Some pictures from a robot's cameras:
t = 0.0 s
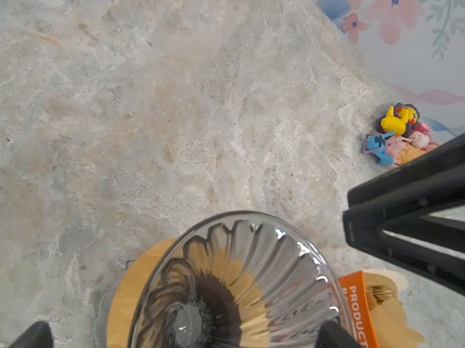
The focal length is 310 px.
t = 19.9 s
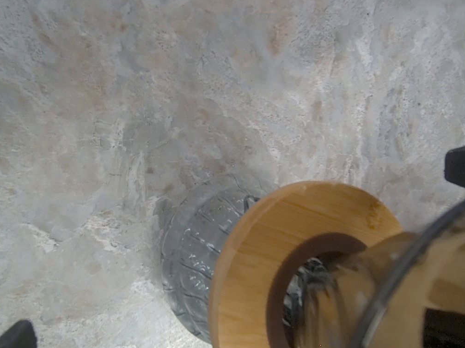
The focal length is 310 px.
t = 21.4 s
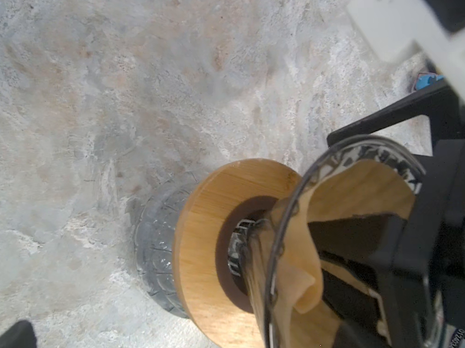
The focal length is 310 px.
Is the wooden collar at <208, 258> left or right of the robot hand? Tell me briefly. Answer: Right for the wooden collar at <208, 258>.
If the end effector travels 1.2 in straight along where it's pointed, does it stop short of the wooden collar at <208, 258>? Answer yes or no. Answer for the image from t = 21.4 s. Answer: yes
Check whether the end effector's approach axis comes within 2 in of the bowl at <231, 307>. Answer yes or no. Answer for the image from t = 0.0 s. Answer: no
